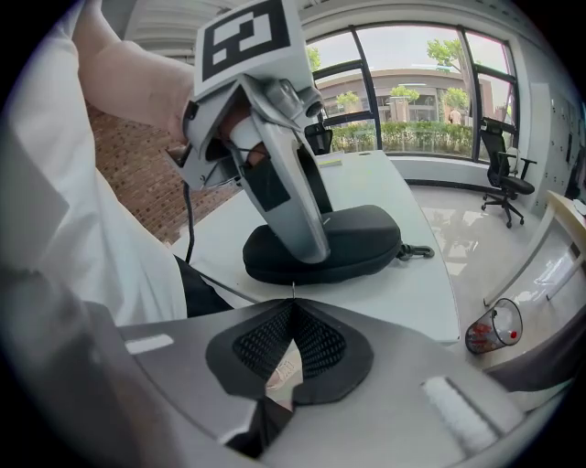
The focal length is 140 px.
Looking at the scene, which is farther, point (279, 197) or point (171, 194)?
point (171, 194)

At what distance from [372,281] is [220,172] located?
0.19 meters

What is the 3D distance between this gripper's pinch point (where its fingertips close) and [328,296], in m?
0.05

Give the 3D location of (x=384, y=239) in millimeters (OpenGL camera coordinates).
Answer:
(83, -7, -114)

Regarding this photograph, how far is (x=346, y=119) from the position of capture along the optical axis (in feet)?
5.80

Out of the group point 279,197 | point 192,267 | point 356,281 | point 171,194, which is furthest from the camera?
point 171,194

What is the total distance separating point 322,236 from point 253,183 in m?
0.07

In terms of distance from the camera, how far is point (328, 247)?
0.11m

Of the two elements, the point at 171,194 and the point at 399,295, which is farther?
the point at 171,194

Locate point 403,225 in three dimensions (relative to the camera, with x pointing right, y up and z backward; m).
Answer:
(0.159, 0.010, -0.171)

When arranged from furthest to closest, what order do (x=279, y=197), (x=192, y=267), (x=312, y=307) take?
(x=192, y=267) → (x=279, y=197) → (x=312, y=307)

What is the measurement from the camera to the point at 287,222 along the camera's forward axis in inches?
4.04

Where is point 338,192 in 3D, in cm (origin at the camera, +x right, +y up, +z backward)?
(10.4, 9.4, -30.9)

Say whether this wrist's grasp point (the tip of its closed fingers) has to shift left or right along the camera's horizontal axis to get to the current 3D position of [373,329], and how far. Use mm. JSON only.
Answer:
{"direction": "right", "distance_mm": 40}

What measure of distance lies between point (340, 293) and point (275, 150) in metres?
0.14

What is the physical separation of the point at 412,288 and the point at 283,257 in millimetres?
132

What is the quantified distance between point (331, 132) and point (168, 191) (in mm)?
2270

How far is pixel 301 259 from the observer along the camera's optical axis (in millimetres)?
113

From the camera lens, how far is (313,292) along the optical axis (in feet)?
0.46

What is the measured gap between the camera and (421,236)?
0.475ft

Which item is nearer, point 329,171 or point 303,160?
point 303,160

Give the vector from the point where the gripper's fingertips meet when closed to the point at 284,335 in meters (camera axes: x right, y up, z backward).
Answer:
(0.001, -0.008, 0.037)

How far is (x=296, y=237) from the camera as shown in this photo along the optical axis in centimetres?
10.6

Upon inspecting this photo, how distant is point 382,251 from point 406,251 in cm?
3.8

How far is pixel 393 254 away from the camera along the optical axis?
0.376ft

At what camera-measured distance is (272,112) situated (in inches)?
3.11

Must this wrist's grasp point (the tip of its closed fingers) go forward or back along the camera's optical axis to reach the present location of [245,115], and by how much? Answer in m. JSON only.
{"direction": "back", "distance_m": 0.028}
